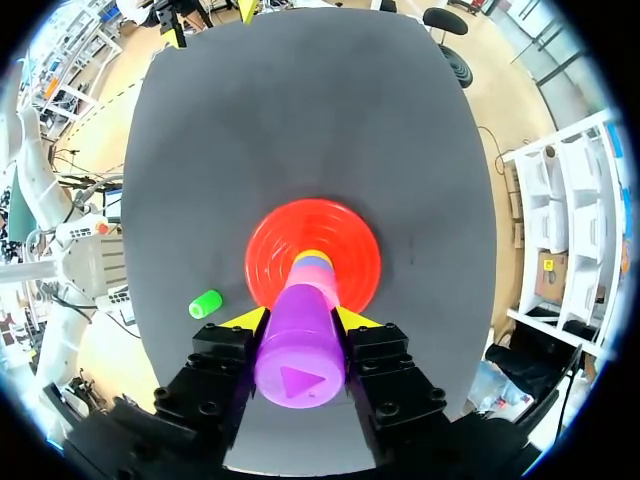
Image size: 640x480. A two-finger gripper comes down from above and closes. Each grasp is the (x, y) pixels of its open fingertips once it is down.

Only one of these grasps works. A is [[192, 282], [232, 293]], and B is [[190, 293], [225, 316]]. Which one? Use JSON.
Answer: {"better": "B", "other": "slips"}

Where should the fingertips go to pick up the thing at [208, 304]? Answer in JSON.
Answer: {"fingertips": [[199, 288], [217, 316]]}

